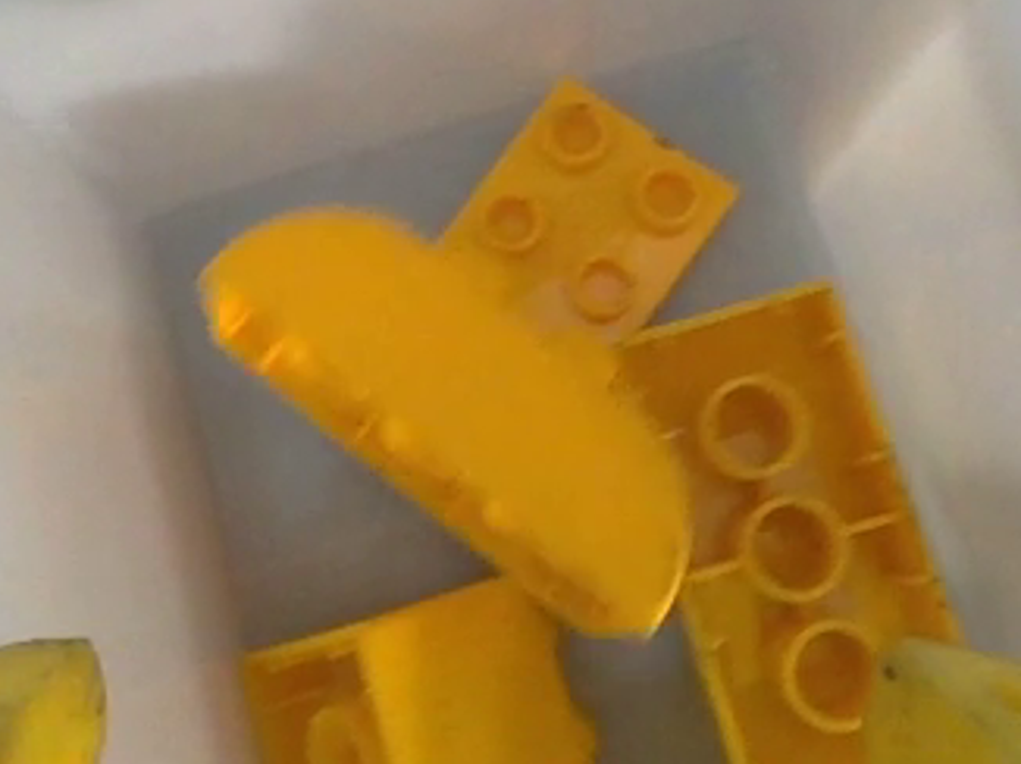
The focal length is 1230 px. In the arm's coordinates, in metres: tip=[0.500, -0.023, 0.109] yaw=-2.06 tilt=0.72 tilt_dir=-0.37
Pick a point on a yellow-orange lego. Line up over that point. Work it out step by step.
Yellow-orange lego: at (424, 737)
Where the gripper would land: (538, 646)
Gap right in the picture ~ -0.013 m
Gap up in the picture ~ -0.009 m
Picture right, in the arm's axes = (cos(yaw), sin(yaw)) = (cos(-2.06), sin(-2.06)) = (-0.470, -0.883)
Picture up, in the arm's axes = (-sin(yaw), cos(yaw)) = (0.883, -0.470)
Move = gap right * picture right + gap up * picture up = -0.013 * (-0.470, -0.883) + (-0.009) * (0.883, -0.470) = (-0.002, 0.016) m
Target = tip + move = (0.500, -0.023) + (-0.002, 0.016) = (0.498, -0.007) m
Length of the move = sqrt((-0.002)**2 + 0.016**2) = 0.016 m
Lined up before moving (within 0.02 m)? 0.016 < 0.02, so yes
